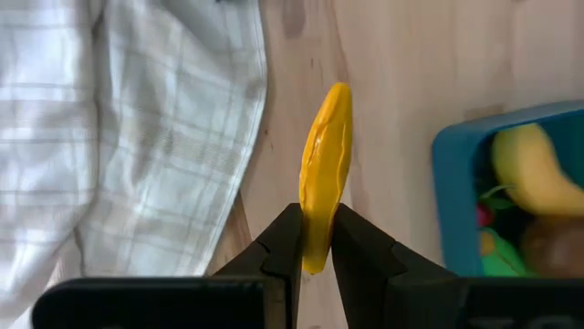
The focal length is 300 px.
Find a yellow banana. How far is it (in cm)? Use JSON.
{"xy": [329, 142], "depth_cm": 9.0}
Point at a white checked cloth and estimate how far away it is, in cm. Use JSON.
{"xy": [132, 74], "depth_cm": 21.1}
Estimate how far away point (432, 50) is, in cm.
21.6
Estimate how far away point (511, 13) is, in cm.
21.0
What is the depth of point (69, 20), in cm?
19.2
